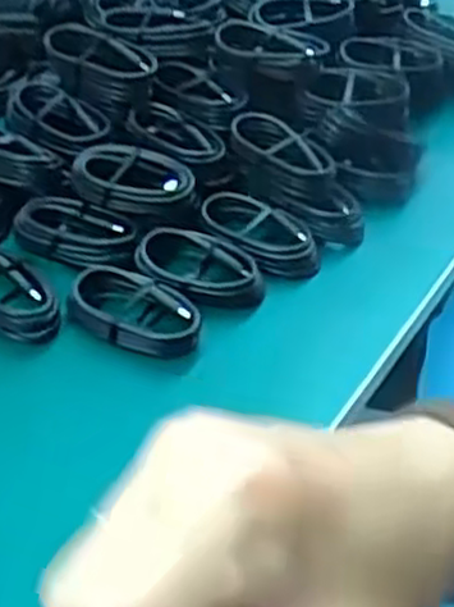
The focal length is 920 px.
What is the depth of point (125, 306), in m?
0.470
